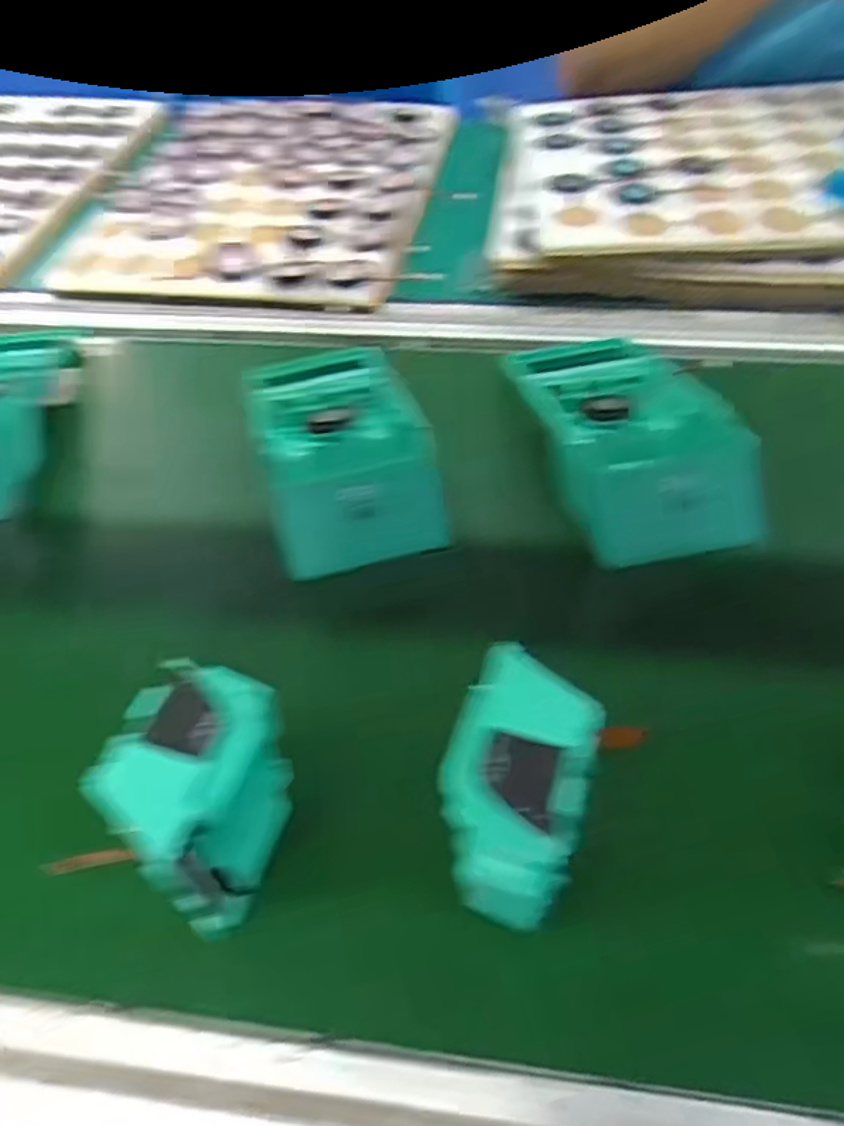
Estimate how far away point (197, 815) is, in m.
0.288
